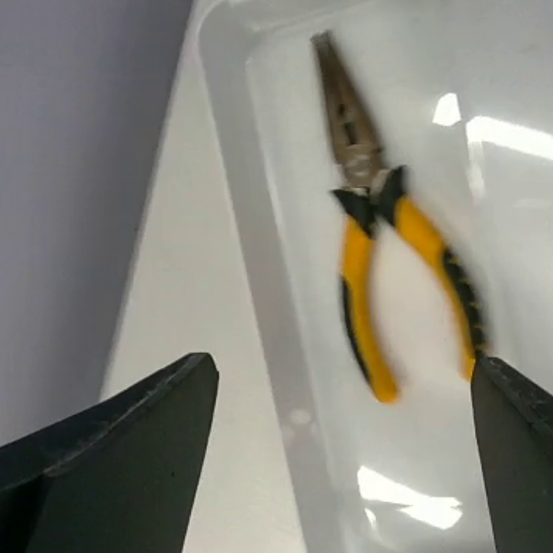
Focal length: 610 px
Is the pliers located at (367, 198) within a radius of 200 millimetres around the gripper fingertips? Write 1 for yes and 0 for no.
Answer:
1
